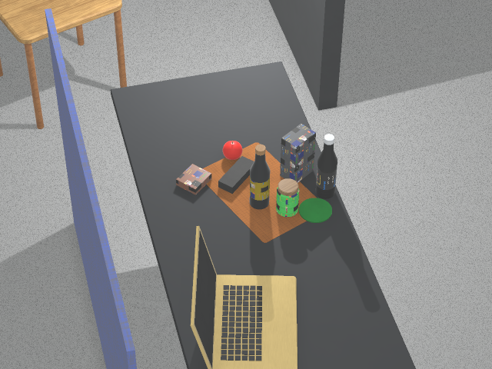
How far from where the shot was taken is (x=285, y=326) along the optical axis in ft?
11.23

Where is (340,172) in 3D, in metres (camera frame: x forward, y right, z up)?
(4.747, 0.362, 0.046)

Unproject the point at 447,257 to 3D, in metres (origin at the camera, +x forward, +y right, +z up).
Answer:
(4.445, 0.724, -0.265)

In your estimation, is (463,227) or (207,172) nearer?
(207,172)

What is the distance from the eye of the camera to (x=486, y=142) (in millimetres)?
4870

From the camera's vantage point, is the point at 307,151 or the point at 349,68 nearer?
the point at 307,151

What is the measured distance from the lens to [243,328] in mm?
3415

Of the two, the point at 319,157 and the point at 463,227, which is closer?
the point at 319,157

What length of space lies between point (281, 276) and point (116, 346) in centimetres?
54.0

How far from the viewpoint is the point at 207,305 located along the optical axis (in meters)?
3.37

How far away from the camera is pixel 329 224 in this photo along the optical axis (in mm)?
3711

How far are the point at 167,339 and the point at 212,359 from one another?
865 mm

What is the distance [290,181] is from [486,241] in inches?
44.30

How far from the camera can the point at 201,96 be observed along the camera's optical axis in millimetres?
4114

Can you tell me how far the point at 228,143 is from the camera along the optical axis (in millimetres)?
3873

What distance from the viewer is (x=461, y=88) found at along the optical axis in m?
5.10

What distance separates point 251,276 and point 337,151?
1380mm
